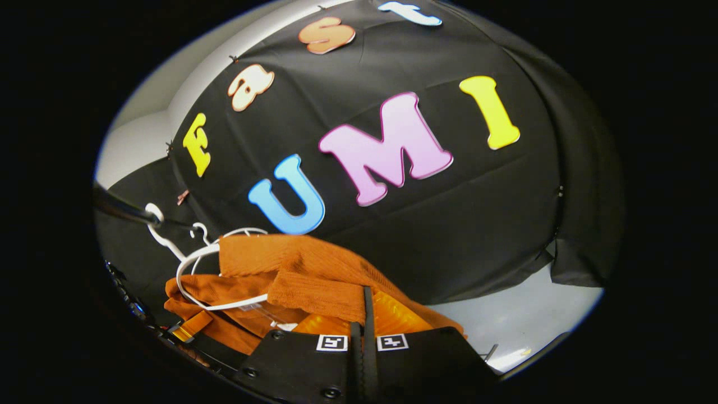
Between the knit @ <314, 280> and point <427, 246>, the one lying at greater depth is point <427, 246>.
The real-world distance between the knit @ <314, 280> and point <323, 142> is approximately 52.1 cm.
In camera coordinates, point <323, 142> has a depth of 53.3 cm.
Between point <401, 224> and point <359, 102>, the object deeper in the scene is point <401, 224>.
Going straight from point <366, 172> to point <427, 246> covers 39.9 cm.
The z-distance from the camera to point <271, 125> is 52.9 cm.
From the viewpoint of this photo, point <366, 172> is 55.8 cm away.
